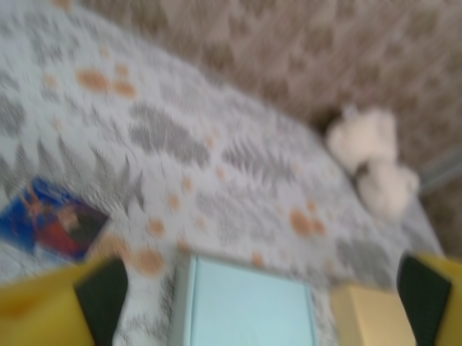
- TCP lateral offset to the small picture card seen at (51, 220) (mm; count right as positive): -176
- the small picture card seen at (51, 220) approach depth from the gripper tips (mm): 139
